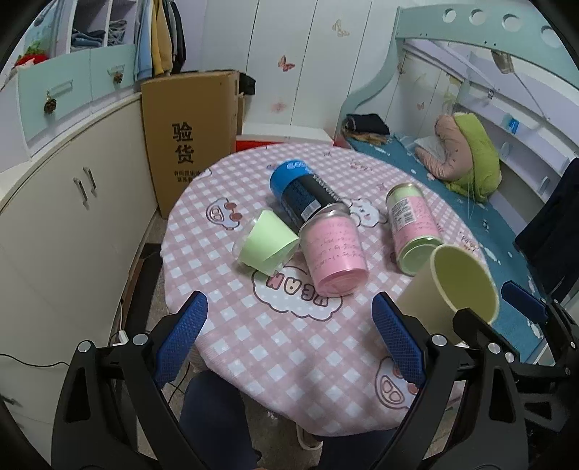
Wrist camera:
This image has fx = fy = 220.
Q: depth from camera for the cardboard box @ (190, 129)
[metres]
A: ~0.87 metres
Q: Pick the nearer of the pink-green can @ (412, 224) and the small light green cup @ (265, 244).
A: the small light green cup
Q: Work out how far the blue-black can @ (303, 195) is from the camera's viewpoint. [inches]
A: ~10 inches
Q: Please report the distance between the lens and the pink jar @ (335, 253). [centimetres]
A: ~20 centimetres
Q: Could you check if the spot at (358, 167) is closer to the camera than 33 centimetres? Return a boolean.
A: false
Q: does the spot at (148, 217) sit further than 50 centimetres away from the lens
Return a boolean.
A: true
